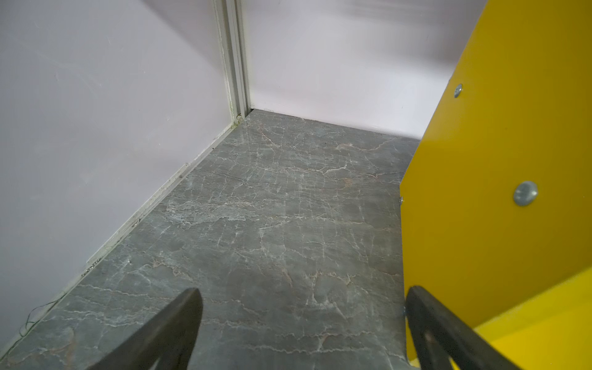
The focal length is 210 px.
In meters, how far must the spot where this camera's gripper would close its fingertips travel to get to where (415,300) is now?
0.05

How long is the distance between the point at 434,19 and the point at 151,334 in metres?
0.46

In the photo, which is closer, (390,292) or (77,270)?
(390,292)

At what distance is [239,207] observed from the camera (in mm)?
259

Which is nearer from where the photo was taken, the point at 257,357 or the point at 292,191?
the point at 257,357

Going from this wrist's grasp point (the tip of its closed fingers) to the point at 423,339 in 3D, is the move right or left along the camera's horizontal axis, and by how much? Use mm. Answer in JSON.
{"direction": "right", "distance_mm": 50}

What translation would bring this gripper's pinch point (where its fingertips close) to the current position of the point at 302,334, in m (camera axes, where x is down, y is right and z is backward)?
(0.065, 0.003, -0.075)

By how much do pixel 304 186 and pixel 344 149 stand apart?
116 millimetres

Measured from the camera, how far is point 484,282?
102 mm

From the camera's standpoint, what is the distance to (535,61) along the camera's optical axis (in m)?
0.11

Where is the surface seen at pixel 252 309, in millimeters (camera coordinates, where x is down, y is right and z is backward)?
(103, -40, -180)

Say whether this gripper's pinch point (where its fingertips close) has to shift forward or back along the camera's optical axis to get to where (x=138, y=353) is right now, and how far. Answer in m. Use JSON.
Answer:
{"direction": "back", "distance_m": 0.033}

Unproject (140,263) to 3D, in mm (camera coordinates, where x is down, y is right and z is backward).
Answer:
(74, -156, -204)

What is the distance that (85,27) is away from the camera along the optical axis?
20.3 cm

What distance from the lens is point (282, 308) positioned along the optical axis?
0.18m

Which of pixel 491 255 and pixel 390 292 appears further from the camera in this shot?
pixel 390 292

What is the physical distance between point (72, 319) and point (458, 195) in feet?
1.02

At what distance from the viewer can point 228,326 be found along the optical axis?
17.1cm

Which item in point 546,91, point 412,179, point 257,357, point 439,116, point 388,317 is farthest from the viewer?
point 412,179

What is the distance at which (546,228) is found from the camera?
8.0 cm

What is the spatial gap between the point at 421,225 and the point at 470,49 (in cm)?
14.9

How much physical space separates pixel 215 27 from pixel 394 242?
16.86 inches

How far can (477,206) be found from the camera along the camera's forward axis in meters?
0.12

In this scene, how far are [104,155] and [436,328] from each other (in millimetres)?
329

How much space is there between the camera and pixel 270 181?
296mm

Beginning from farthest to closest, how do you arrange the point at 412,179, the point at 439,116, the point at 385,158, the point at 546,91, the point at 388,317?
the point at 385,158 → the point at 412,179 → the point at 439,116 → the point at 388,317 → the point at 546,91

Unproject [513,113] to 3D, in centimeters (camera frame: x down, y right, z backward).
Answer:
(-3.4, 11.4, -11.1)
